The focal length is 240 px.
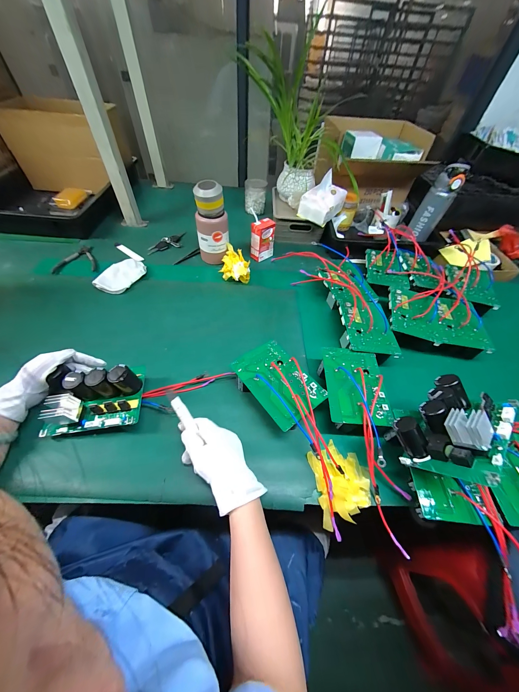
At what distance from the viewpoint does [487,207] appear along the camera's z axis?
0.806 meters

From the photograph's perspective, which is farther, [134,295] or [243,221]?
[243,221]

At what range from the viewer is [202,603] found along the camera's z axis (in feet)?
1.262

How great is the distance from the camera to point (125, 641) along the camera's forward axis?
0.234 m

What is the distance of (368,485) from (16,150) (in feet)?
4.651

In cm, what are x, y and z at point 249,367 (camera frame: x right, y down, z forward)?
(-2.0, 4.0, 45.7)

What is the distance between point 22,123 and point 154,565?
1292 millimetres

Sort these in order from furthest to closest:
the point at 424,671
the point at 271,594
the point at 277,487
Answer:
the point at 424,671
the point at 277,487
the point at 271,594

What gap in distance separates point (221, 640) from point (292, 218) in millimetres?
955

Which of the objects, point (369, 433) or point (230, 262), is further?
point (230, 262)

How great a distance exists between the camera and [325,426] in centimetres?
45.1

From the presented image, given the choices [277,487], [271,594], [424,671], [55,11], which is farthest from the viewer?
[424,671]

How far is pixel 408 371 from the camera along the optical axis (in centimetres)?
56.2

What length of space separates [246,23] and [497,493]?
1.700 meters

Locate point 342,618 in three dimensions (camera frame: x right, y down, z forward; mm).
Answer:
(269, 887, 782)

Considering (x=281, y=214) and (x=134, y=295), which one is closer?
(x=134, y=295)

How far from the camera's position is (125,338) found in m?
0.560

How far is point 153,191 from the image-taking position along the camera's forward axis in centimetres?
101.5

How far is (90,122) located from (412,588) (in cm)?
159.0

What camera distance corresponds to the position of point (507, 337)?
0.713m

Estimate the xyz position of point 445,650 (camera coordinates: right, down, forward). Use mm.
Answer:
(563, 925, 729)

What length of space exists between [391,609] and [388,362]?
0.856 meters

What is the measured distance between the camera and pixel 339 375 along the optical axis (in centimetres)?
46.0
